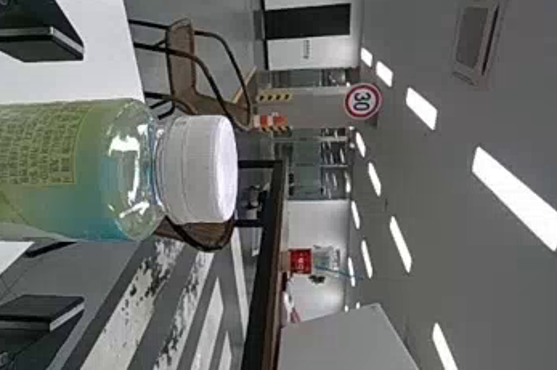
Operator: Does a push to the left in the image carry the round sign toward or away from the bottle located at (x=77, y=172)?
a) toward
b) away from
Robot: a
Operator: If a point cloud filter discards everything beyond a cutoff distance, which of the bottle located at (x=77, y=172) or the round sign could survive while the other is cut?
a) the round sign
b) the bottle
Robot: b
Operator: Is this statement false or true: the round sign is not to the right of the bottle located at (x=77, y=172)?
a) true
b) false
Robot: b
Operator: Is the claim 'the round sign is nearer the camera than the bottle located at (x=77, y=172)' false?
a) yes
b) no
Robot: a
